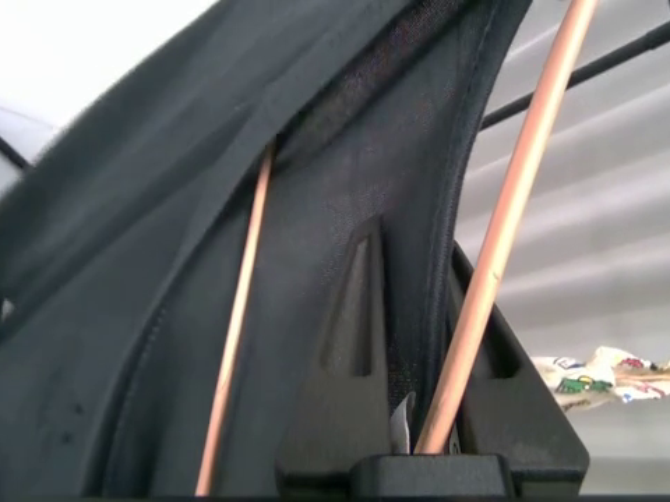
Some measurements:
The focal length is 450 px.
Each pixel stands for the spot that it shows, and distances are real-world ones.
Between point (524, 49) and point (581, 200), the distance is 0.516 m.
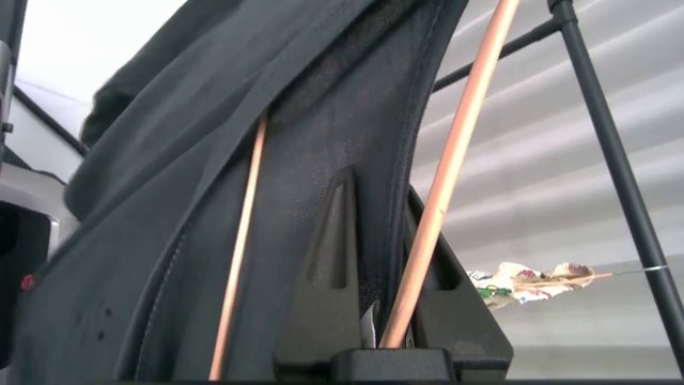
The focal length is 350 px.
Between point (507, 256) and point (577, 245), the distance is 0.208 m.
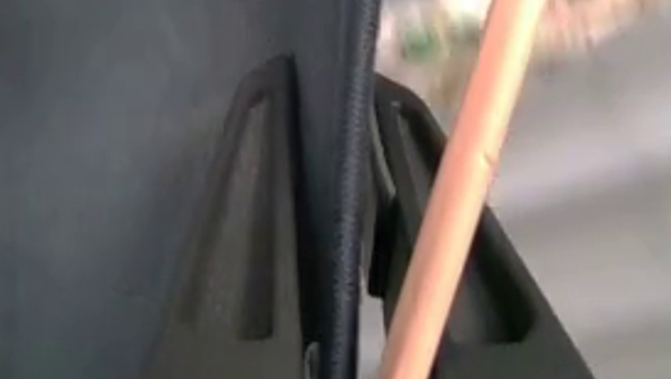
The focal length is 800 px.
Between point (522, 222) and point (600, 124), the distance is 0.189 m.
